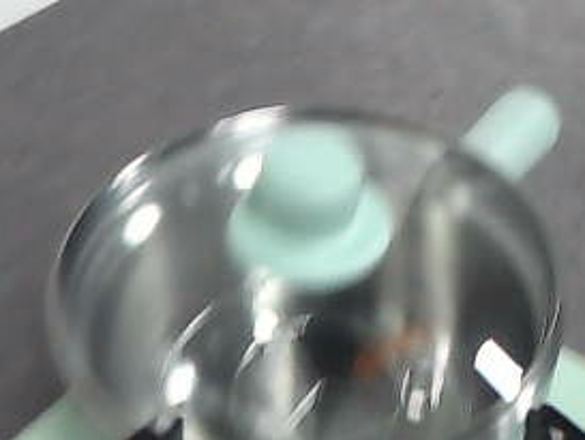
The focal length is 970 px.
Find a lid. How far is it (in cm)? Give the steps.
Location: (313, 282)
Edge pixels: (52, 280), (555, 326)
Apparent size = √((555 − 52)² + (326 − 280)²) = 505 px
Physical size ≈ 15.5 cm
Depth = focal length × physical size / apparent size = 970 × 15.5 / 505 = 29.8 cm
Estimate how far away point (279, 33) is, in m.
0.691
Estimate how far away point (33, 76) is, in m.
0.647
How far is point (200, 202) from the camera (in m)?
0.348
